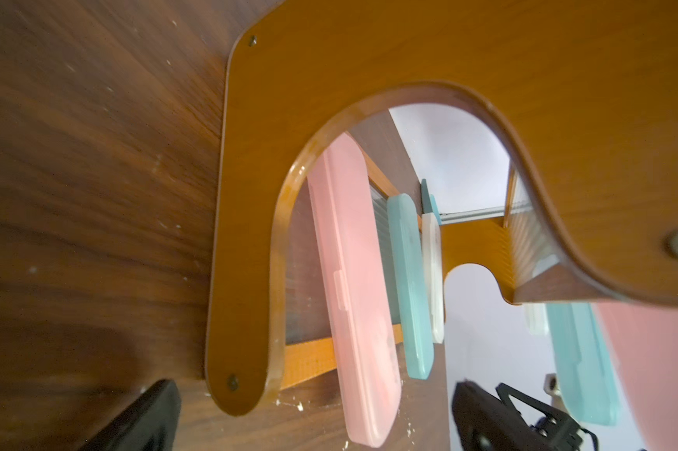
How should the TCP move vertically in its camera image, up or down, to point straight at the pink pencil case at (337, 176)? It's up.
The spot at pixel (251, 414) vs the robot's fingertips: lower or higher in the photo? In the photo, the spot at pixel (251, 414) appears lower than the robot's fingertips.
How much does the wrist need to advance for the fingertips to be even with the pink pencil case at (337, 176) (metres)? Roughly 0.129 m ahead of the tips.
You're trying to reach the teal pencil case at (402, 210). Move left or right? Right for the teal pencil case at (402, 210).
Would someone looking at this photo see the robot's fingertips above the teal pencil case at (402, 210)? No.
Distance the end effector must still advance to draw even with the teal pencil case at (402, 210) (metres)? About 0.255 m.
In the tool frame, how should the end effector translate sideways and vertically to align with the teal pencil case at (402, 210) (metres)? Move 0.102 m right and 0.036 m down.
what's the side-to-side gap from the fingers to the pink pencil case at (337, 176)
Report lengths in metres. My estimate is 0.010 m right.
